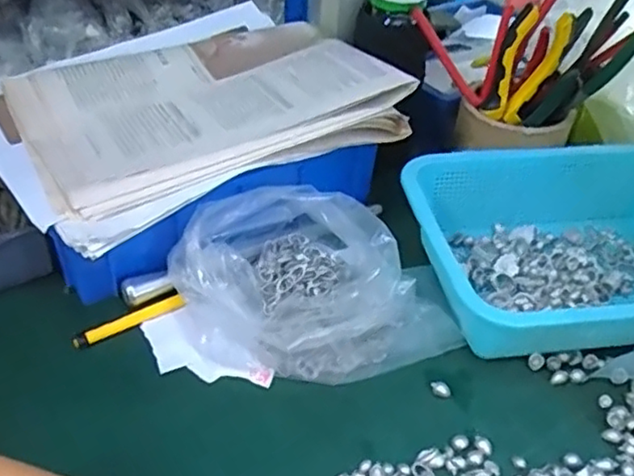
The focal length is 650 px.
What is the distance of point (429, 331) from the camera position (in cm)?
47.8

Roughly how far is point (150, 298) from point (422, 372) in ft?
0.687

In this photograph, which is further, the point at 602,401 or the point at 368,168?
the point at 368,168

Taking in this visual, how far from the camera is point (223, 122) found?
0.483 m

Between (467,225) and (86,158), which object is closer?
(86,158)

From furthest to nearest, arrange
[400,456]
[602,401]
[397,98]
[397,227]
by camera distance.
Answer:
[397,227], [397,98], [602,401], [400,456]

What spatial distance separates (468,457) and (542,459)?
1.92 inches

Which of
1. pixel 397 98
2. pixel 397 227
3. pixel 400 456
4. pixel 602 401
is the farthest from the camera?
pixel 397 227

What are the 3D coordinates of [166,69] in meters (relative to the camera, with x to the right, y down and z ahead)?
(-0.129, -0.145, 0.557)

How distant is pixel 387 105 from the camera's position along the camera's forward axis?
1.653 ft

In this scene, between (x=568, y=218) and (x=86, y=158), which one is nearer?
(x=86, y=158)

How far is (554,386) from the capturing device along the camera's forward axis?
0.456 meters

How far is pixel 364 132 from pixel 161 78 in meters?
0.181

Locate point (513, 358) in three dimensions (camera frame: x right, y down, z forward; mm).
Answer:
(143, 88, 473)

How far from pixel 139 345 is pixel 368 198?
0.242m

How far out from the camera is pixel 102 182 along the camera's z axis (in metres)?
0.431

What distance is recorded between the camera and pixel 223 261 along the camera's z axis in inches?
18.20

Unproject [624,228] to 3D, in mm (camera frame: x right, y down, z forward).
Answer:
(274, -8, 582)

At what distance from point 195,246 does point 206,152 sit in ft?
0.221

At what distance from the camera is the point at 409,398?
0.442 m

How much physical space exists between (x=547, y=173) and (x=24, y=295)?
440 mm

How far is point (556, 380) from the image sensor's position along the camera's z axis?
45.9 centimetres

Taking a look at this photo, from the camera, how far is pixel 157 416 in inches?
16.56
